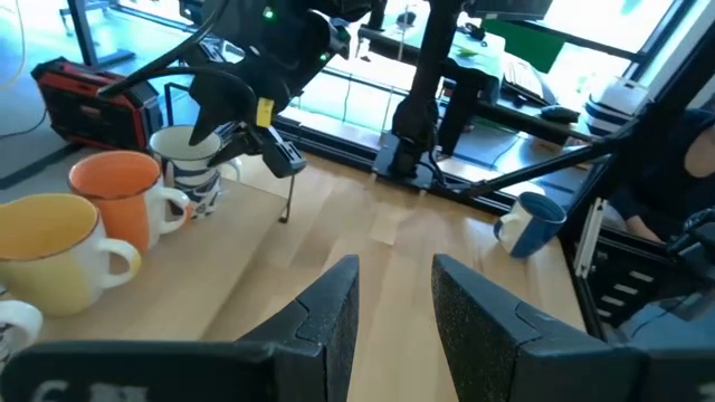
Question: If the image were flipped top to bottom before planning, on which side, right or left, would the orange mug at 115,178 appear?
Answer: left

Question: If a hand at the photo's centre retreats from the handle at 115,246, does it go right or left?
Answer: right

